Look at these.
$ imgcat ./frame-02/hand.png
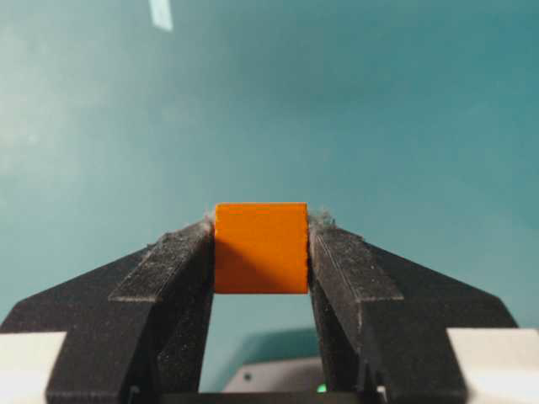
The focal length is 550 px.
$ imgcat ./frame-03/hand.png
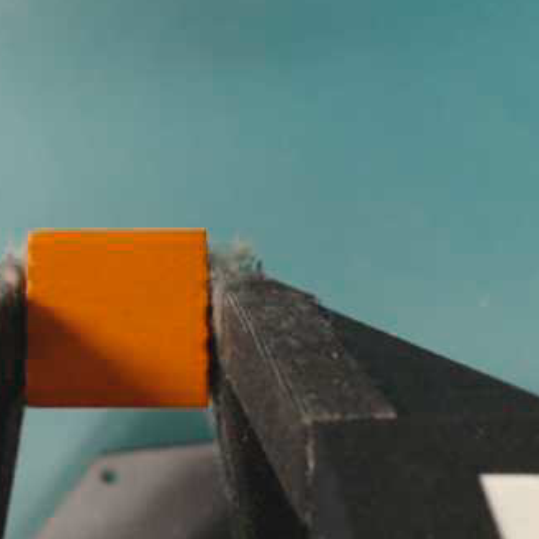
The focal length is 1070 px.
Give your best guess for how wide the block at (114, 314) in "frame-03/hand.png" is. 0.024 metres
